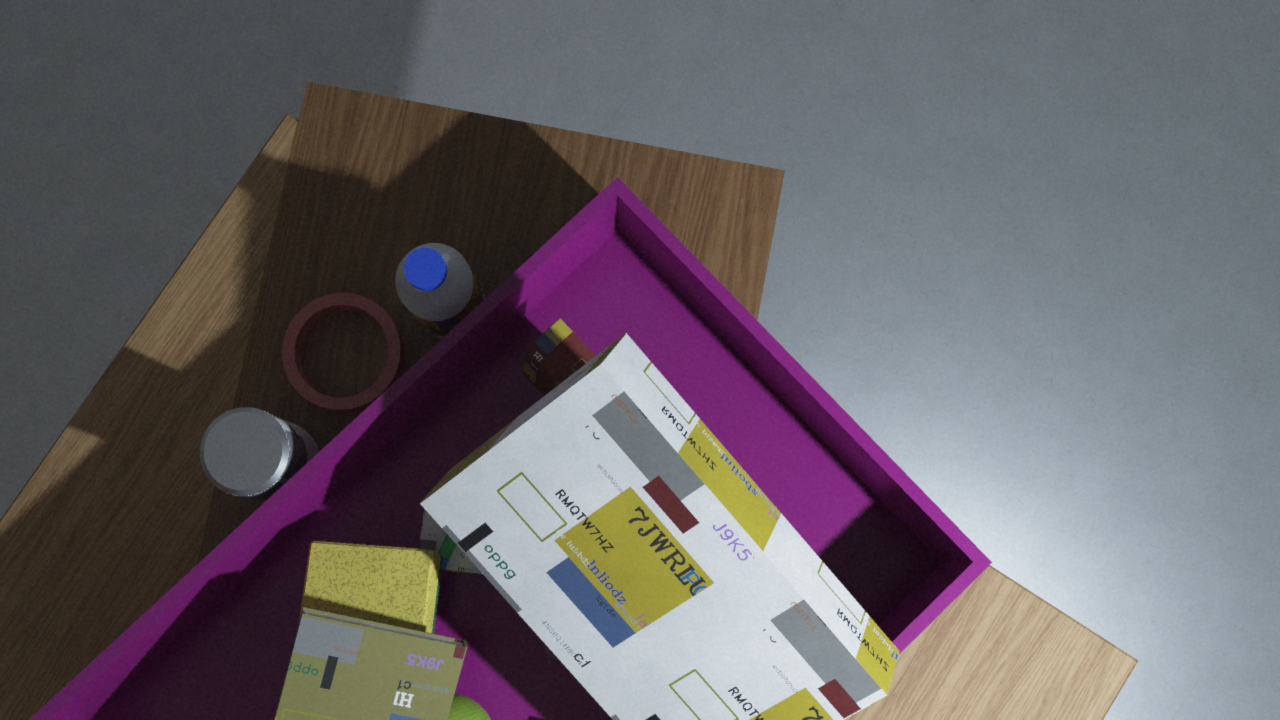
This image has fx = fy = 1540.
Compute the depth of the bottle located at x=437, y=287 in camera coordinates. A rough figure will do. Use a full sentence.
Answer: The bottle located at x=437, y=287 is at a depth of 113 cm.
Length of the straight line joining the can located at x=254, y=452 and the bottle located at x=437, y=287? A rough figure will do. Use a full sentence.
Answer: The real-world distance between the can located at x=254, y=452 and the bottle located at x=437, y=287 is approximately 18 cm.
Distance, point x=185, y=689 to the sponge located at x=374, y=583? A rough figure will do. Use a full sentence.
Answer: As the crow flies, point x=185, y=689 to the sponge located at x=374, y=583 is 20 cm.
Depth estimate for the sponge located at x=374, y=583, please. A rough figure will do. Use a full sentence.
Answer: The photo places the sponge located at x=374, y=583 at a depth of 116 cm.
